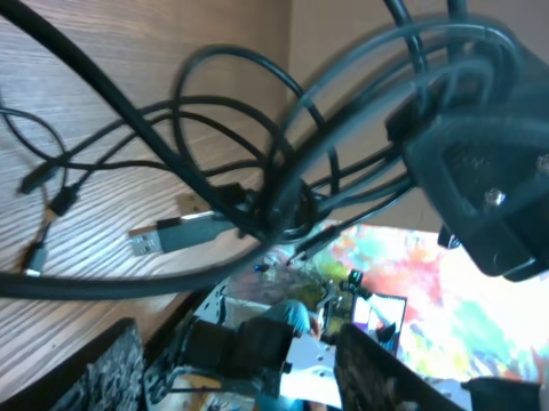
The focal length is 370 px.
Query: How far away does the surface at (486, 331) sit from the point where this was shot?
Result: 94.7 inches from the camera.
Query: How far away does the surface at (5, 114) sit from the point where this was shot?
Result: 9.1 inches from the camera.
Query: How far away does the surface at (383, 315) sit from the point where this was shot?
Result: 99.8 inches from the camera.
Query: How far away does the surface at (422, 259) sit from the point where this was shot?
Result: 94.6 inches from the camera.
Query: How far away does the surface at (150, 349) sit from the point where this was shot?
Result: 17.4 inches from the camera.
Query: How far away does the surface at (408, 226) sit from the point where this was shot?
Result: 34.3 inches from the camera.
